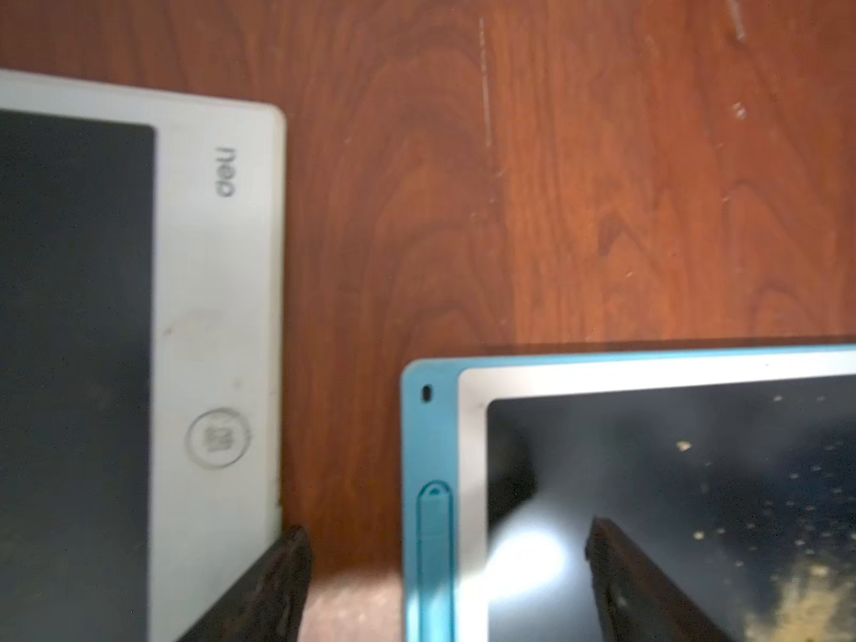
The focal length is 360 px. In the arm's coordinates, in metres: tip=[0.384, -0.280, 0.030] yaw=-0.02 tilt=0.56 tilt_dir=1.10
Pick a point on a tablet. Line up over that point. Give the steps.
Tablet: pixel (780, 471)
Where the gripper would land: (443, 515)
Offset right in the picture ≈ 0.133 m
Offset up in the picture ≈ 0.001 m
Picture right, in the arm's axes = (cos(yaw), sin(yaw)) = (cos(-0.02), sin(-0.02)) = (1.000, -0.020)
Picture up, in the arm's axes = (-sin(yaw), cos(yaw)) = (0.020, 1.000)
Move = offset right · picture right + offset up · picture up = 0.133 · (1.000, -0.020) + 0.001 · (0.020, 1.000) = (0.133, -0.002) m
Goal = tip + move = (0.384, -0.280) + (0.133, -0.002) = (0.517, -0.282) m
Distance to move = √(0.133² + (-0.002)²) = 0.133 m
Lined up to begin with (within 0.02 m)? 0.133 ≥ 0.02, so no
